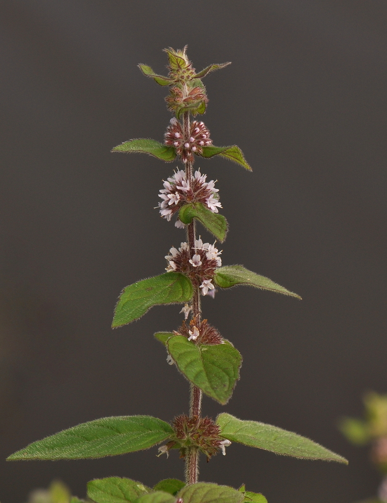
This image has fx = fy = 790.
The depth of the hairy stem at pixel (x=195, y=313) is 7.8 in.
From the lens, the lower leaf pair at pixel (x=158, y=433) is about 7.6 in away.
Between the hairy stem at pixel (x=195, y=313) and the lower leaf pair at pixel (x=158, y=433), the distance is 1.2 in.
The range from the camera to the point at (x=203, y=207) is 7.4 in.
In this image, the depth of the point at (x=179, y=181) is roughly 7.6 in.
The point at (x=219, y=226) is at a depth of 7.0 in.
The point at (x=233, y=431) is at a depth of 7.9 in.
